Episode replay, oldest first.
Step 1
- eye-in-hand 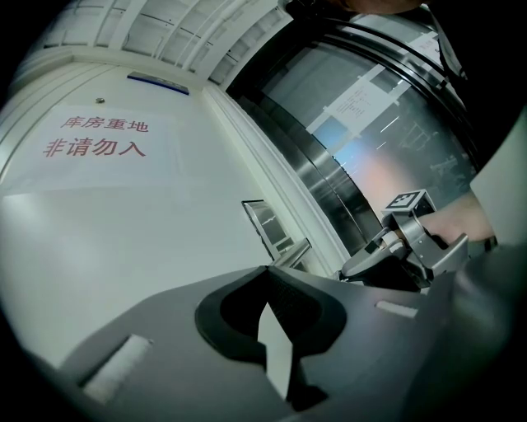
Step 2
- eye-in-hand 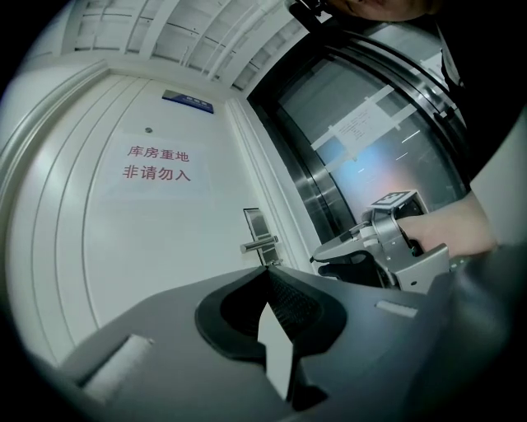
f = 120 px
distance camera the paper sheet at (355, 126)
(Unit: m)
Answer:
0.572 m
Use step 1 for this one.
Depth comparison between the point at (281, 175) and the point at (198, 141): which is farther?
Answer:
the point at (281, 175)
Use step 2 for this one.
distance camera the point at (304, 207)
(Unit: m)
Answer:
0.685 m
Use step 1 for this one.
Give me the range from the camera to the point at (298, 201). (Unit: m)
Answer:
0.327 m
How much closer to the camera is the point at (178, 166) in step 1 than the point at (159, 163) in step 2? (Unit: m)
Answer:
0.097 m
